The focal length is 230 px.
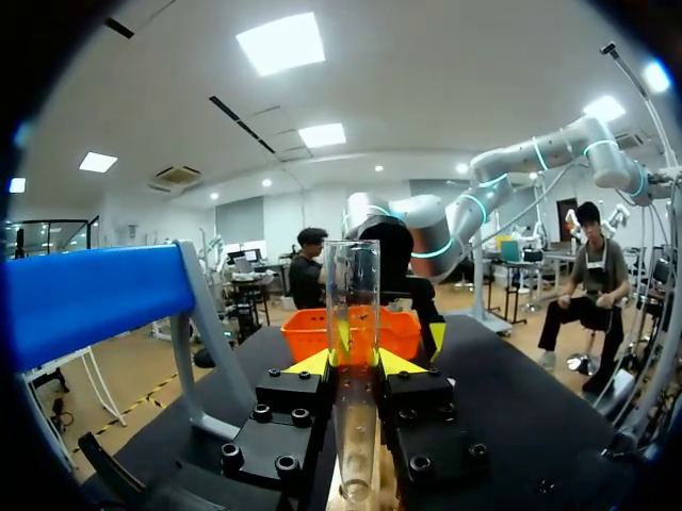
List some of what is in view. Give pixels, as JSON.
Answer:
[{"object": "test tube", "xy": [353, 287]}]

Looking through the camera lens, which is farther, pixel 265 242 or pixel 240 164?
pixel 265 242

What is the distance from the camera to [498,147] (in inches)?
119.01

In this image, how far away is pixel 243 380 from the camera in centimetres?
20.2

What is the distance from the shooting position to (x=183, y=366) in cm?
21.1

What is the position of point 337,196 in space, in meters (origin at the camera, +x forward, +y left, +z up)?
(5.201, 0.354, 1.669)

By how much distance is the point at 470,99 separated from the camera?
1833 mm

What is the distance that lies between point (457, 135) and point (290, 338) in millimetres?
3745

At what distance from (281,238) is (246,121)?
3.487m

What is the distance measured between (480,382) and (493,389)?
0.033 meters

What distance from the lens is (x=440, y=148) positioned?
344.4 cm

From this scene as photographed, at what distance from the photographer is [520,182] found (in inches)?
181.93

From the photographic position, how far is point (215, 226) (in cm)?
547.9

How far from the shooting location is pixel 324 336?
0.427 meters

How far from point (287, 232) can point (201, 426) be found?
5.422 metres

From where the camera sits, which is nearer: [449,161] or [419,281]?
[419,281]

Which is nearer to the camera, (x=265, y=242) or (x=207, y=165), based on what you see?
(x=207, y=165)

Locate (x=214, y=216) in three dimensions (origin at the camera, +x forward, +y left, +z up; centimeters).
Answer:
(553.8, 394.7, 143.8)
